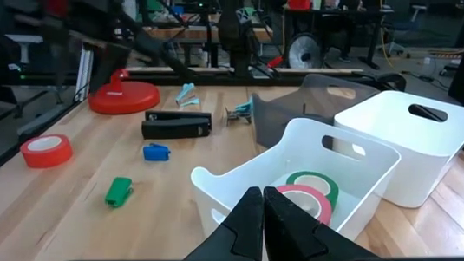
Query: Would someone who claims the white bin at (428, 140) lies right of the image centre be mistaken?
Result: no
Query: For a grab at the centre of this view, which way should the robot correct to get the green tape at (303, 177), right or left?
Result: right
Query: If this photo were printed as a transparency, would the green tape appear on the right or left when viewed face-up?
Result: right
